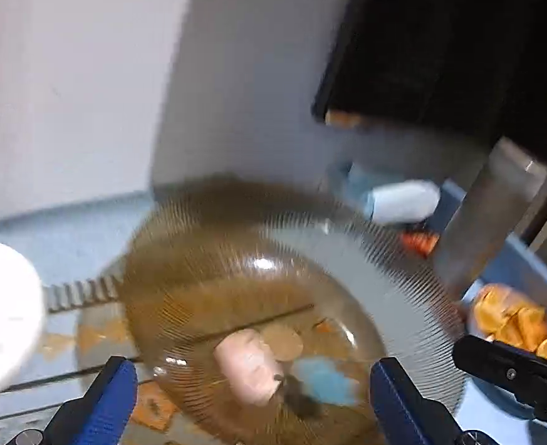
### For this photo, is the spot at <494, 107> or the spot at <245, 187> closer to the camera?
The spot at <245, 187>

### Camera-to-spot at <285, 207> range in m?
Approx. 0.377 m

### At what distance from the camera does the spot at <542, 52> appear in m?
Approx. 0.434 m

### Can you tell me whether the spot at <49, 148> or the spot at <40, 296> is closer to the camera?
The spot at <40, 296>

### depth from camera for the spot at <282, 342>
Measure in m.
Approx. 0.313 m

